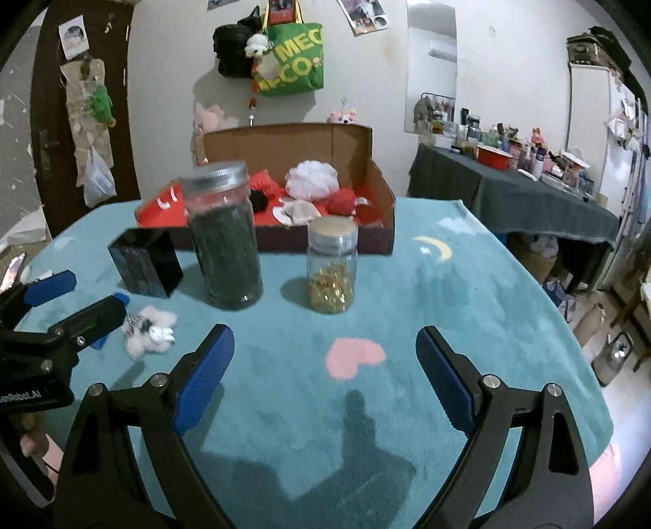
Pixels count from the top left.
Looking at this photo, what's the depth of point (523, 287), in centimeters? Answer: 23.9
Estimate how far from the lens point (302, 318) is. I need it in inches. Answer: 8.4
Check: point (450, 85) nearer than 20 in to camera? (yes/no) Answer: No
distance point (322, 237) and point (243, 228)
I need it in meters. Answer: 0.063
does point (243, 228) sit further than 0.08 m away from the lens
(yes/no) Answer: Yes
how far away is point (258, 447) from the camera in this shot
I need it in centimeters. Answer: 11.7
